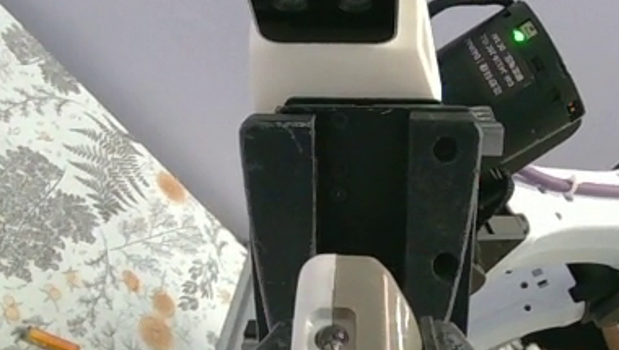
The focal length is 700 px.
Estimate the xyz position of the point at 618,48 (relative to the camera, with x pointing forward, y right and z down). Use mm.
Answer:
(747, 337, -138)

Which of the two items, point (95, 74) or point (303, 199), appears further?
point (95, 74)

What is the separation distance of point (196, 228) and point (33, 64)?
0.770ft

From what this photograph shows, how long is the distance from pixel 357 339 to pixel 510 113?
0.19 metres

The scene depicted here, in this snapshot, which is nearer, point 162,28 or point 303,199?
point 303,199

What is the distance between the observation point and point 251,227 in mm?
204

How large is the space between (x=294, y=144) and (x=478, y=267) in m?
0.17

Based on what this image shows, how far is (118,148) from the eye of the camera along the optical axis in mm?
779

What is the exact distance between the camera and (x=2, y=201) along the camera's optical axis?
59.9cm

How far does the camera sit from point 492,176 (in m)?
0.32

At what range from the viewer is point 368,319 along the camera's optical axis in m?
0.11

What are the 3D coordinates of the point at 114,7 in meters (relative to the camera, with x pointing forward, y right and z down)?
(0.791, -0.204, -0.175)

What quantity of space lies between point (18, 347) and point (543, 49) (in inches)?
16.81

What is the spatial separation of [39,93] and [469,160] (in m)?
0.62

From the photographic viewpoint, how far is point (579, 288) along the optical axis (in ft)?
1.71

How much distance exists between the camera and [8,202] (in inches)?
23.78

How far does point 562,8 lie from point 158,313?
51.6cm

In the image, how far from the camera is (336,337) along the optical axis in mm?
107

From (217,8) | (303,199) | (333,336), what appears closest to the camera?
(333,336)

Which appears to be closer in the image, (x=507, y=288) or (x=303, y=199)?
(x=303, y=199)

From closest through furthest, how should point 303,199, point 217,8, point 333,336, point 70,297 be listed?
point 333,336
point 303,199
point 70,297
point 217,8

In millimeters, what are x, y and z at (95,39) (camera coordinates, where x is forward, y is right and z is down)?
(808, -230, -144)

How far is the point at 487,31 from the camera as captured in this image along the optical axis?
285 millimetres
